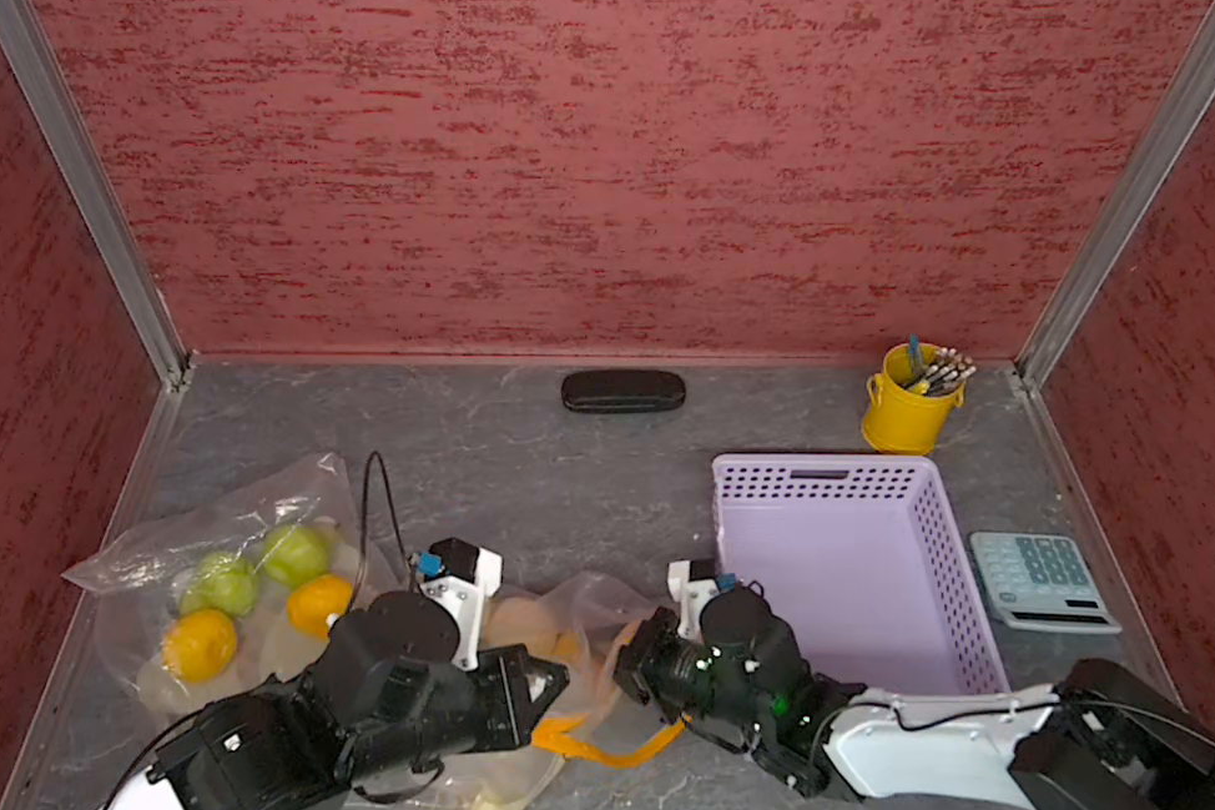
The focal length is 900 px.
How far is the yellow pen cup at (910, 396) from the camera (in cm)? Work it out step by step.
Actual size ≈ 10.7 cm
Edges: (867, 379), (953, 414)
Apparent size = √((953 - 867)² + (414 - 379)²) = 93 px
Distance from the camera = focal length · actual size / apparent size = 900 · 10.7 / 93 = 103.5 cm
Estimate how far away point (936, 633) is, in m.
0.976
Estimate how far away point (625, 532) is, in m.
1.060
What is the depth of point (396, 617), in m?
0.521
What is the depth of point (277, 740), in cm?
50.6
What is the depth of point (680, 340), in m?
1.238
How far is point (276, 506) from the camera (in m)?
1.065
